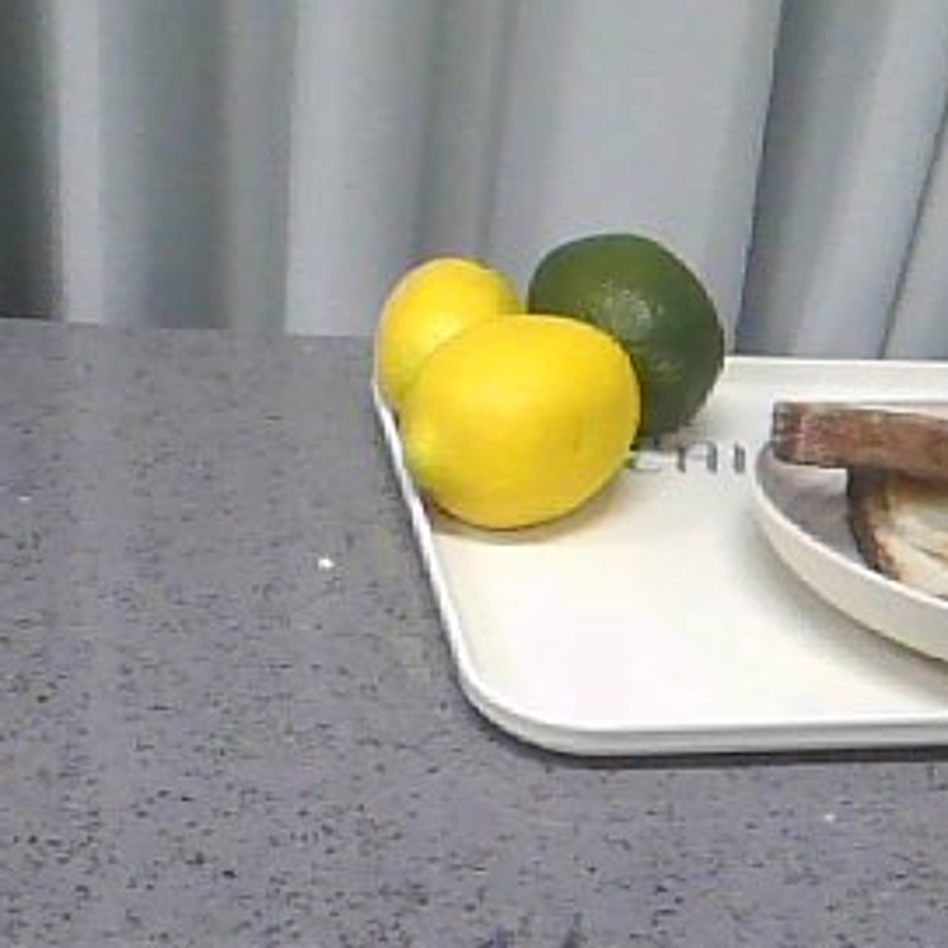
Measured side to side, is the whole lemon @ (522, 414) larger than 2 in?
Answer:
Yes
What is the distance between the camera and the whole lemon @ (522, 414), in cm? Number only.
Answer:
51.3
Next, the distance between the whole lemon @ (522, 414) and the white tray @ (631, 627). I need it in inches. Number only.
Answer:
2.9
